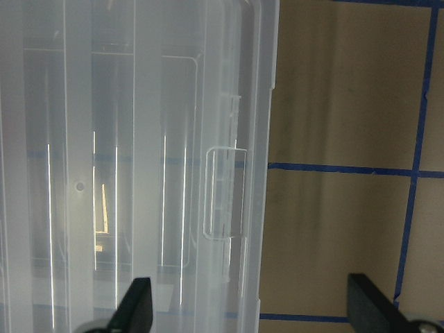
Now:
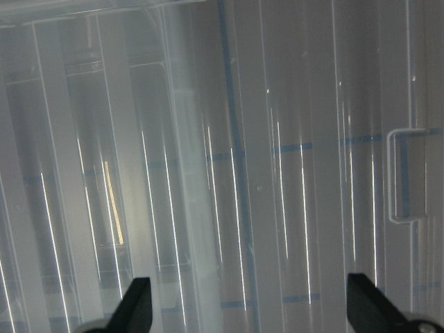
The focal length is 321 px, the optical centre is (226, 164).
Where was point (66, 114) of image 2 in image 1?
[86, 91]
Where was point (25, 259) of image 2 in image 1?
[16, 238]
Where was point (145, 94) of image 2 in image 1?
[174, 84]
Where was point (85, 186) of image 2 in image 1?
[94, 170]
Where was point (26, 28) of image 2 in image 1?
out of view
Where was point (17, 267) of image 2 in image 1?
[6, 246]
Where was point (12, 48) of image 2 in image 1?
[36, 11]
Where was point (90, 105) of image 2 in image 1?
[113, 87]
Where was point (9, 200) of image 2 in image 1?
[8, 174]
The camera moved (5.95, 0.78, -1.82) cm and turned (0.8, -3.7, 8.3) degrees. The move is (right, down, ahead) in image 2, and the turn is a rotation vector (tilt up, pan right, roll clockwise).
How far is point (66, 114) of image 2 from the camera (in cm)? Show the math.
Match in image 1: (86, 91)
Lens distortion: small
With the camera's turn undone = (86, 91) rotated by (-0.8, 3.7, -8.3) degrees = (102, 116)
Shift in x = 102 - 66 = 36 px
Pixels from centre = 102 - 226 = -124 px
Depth = (focal length · move right - pixels from centre · move ahead) / shift = (321 · 5.95 - (-124) · (-1.82)) / 36 = (1909.95 - 225.68) / 36 = 1684.27 / 36 = 46.8 cm
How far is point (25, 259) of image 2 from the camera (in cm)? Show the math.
Match in image 1: (16, 238)
Lens distortion: small
With the camera's turn undone = (16, 238) rotated by (-0.8, 3.7, -8.3) degrees = (56, 267)
Shift in x = 56 - 25 = 31 px
Pixels from centre = 56 - 226 = -170 px
Depth = (focal length · move right - pixels from centre · move ahead) / shift = (321 · 5.95 - (-170) · (-1.82)) / 31 = (1909.95 - 309.4) / 31 = 1600.55 / 31 = 51.6 cm
